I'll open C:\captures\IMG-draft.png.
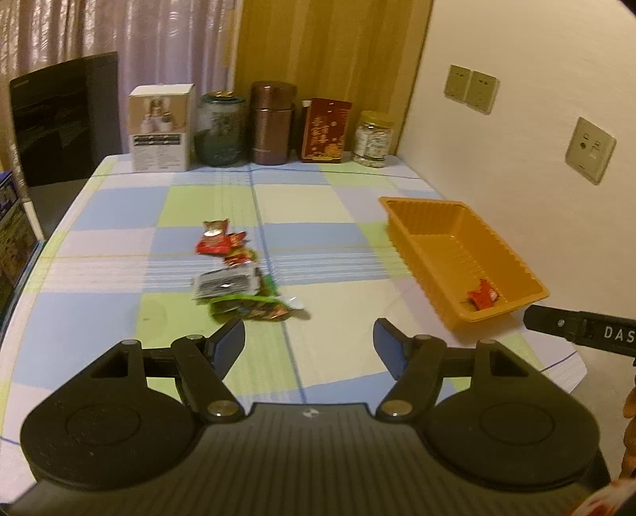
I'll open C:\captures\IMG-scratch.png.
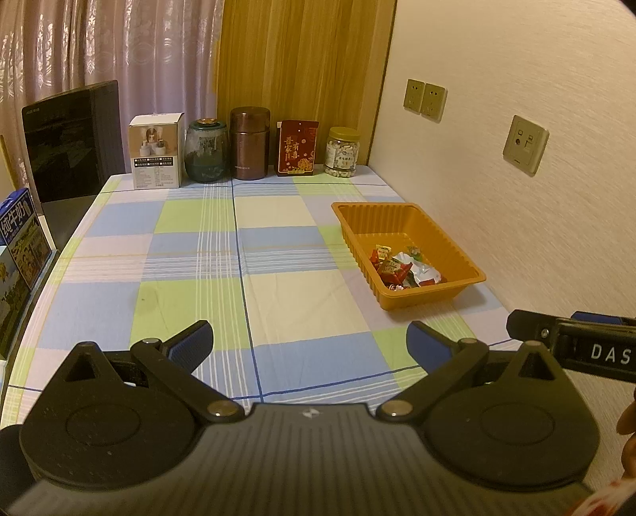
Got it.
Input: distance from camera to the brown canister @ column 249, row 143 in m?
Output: The brown canister @ column 249, row 143 sits about 0.742 m away.
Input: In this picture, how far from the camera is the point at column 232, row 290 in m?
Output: 0.465 m, roughly.
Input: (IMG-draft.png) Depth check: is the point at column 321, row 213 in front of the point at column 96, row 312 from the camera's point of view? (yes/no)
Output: No
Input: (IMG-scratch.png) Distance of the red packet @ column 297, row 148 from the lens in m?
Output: About 0.793 m from the camera.
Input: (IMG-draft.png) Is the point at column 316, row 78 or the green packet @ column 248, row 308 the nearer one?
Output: It looks like the green packet @ column 248, row 308 is nearer.
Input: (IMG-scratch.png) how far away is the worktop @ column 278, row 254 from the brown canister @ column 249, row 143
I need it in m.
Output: ~0.363 m
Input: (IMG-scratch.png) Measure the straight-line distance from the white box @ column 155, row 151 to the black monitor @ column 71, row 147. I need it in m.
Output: About 0.408 m.
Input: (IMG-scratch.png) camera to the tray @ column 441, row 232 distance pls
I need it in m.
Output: Its depth is about 0.555 m.
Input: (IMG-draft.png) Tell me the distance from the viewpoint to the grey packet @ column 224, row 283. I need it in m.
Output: About 0.343 m from the camera.
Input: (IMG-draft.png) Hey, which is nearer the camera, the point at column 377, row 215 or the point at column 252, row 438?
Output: The nearer one is the point at column 252, row 438.
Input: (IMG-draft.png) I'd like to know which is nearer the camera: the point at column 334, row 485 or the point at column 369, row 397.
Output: The point at column 334, row 485, it seems.
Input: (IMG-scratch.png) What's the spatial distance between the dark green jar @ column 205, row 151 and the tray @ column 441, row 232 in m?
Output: Looks like 0.599 m.
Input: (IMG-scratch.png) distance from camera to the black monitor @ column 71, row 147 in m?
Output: That's 0.698 m.
